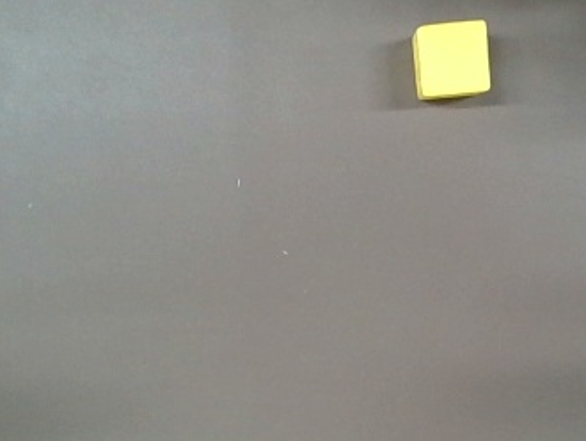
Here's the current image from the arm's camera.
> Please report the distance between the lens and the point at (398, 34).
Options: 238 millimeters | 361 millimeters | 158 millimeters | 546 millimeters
546 millimeters
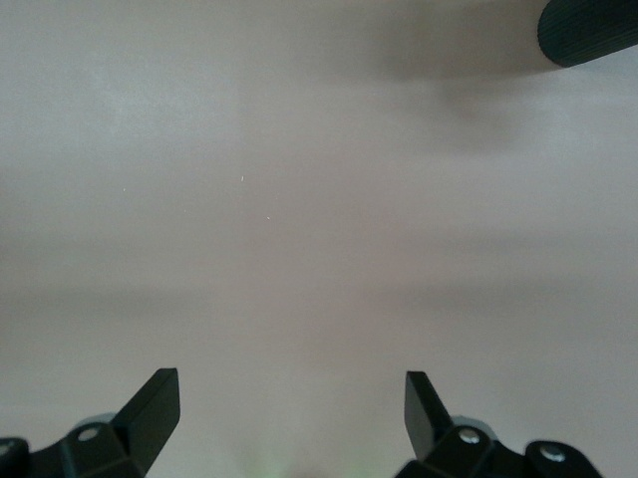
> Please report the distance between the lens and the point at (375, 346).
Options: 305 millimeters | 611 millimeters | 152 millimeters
611 millimeters
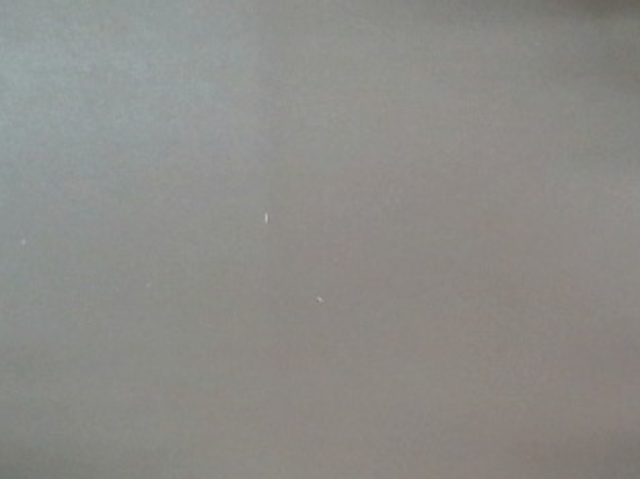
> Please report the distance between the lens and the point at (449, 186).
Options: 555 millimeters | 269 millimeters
555 millimeters
